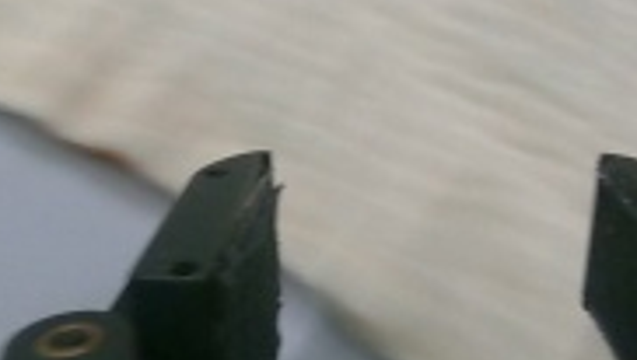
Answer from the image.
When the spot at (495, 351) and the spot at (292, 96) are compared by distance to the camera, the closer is the spot at (495, 351).
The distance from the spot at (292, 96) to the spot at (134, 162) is 3.7 cm.
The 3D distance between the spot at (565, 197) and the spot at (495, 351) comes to 4.1 cm.
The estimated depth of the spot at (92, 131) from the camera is 16.2 cm.
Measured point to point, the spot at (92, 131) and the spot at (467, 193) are 7.8 cm apart.
